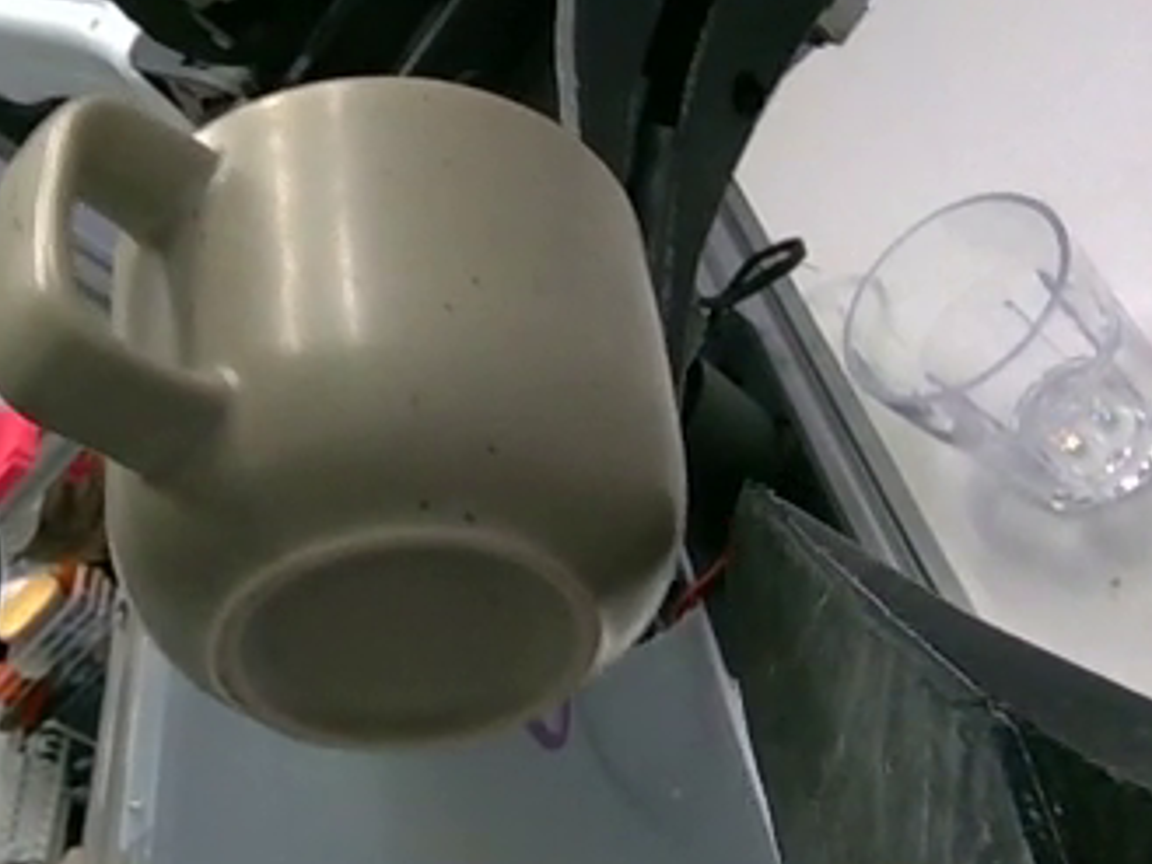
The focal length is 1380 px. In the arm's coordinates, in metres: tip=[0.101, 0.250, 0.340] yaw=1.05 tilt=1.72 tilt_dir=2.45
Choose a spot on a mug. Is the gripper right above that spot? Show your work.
Mug: pixel (372, 390)
Spot straight below the gripper: (356, 520)
Gap right in the picture ≈ 0.022 m
Gap up in the picture ≈ -0.010 m, ignoring height (the point only appears above the landing spot because of the viewpoint)
Picture right, in the arm's axes = (cos(yaw), sin(yaw)) = (cos(1.05), sin(1.05)) = (0.498, 0.867)
Picture up, in the arm's axes = (-sin(yaw), cos(yaw)) = (-0.867, 0.498)
Move = gap right * picture right + gap up * picture up = 0.022 * (0.498, 0.867) + (-0.010) * (-0.867, 0.498) = (0.020, 0.014) m
Goal = tip + move = (0.101, 0.250) + (0.020, 0.014) = (0.121, 0.264) m
Distance to move = sqrt(0.020^2 + 0.014^2) = 0.024 m
Lined up (within 0.02 m)? 0.024 >= 0.02, so no
